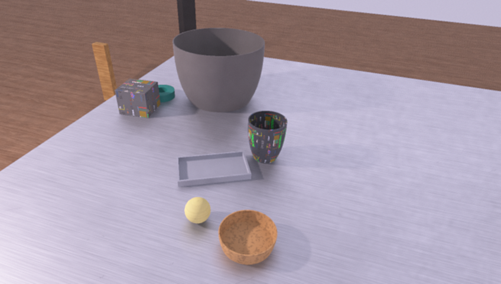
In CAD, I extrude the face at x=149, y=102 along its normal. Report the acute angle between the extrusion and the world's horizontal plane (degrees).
1 deg.
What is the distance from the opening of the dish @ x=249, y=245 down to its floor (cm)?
2.1 cm.
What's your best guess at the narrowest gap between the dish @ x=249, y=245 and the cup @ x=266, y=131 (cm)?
14.2 cm.
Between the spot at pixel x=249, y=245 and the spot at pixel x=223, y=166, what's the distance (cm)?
19.0 cm.
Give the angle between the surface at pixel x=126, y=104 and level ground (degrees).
90 deg.
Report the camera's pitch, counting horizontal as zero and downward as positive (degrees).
34 deg.
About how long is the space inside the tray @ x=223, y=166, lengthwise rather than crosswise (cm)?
12.5 cm.
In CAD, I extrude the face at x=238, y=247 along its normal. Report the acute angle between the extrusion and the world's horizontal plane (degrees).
90 deg.
